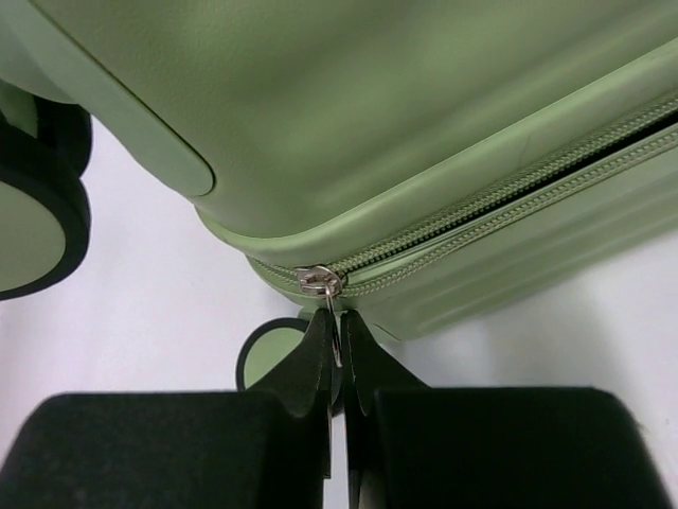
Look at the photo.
<question>From the camera's viewpoint, is the spot at pixel (357, 147) closer in than the spot at pixel (214, 264)? Answer in JSON.</question>
<answer>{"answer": true}</answer>
<question>What's the camera depth reading for the spot at pixel (49, 72), in centimeters? Answer in JSON.</question>
<answer>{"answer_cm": 7.4}</answer>
<question>Is the spot at pixel (503, 128) at less than 20 cm from the camera? Answer in JSON.</question>
<answer>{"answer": true}</answer>
<question>how far the spot at pixel (348, 140) from the spot at pixel (49, 72)
(in centimeters) Answer in JSON.</question>
<answer>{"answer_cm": 5.7}</answer>
<question>From this vantage point, how far off is the spot at pixel (600, 372), in centimeters? Answer in JSON.</question>
<answer>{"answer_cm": 19.8}</answer>
<question>How far from the camera would you say the spot at pixel (306, 185) is, in centimeters? Answer in JSON.</question>
<answer>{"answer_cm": 10.3}</answer>
<question>Estimate the distance from the camera to the spot at pixel (348, 140). (in centimeters) Answer in JSON.</question>
<answer>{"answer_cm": 9.4}</answer>
